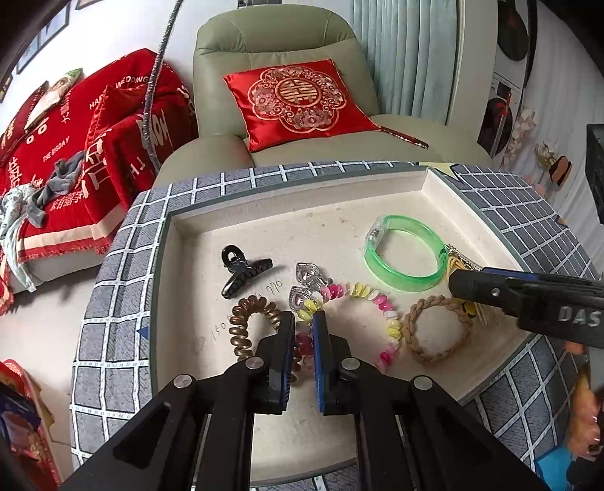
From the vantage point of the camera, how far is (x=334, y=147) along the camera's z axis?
558mm

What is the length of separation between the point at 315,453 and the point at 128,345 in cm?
15.9

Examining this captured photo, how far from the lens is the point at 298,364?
12.0cm

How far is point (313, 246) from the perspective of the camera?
197mm

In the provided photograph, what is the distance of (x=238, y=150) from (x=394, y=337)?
594mm

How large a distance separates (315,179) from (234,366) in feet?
0.601

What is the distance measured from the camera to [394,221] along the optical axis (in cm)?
20.0

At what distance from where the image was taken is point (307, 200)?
0.224 m

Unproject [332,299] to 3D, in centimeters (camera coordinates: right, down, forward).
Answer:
(2.0, 2.9, 16.1)

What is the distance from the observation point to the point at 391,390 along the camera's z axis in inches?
2.69

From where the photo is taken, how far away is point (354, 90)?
77.1cm

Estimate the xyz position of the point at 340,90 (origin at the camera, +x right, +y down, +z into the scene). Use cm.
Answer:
(12.3, -57.3, 64.0)

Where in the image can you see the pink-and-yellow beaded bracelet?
(381,302)

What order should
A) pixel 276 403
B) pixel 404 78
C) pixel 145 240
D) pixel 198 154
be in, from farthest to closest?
pixel 404 78
pixel 198 154
pixel 145 240
pixel 276 403

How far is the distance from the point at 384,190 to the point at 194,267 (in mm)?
210

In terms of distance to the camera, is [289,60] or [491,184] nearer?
[491,184]

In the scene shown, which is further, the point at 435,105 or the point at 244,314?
the point at 435,105

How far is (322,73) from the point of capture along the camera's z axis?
632 millimetres
